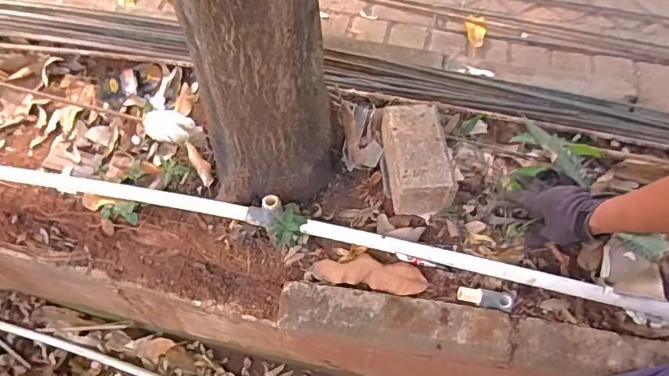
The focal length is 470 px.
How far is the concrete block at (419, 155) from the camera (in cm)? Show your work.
Edge pixels: (405, 104), (426, 219)
Physical span ~ 22.0 cm
Apparent span = sqrt((426 - 405)**2 + (219 - 104)**2) = 117 px
Distance from the camera = focal length * physical span / apparent span = 470 * 22.0 / 117 = 88.4 cm
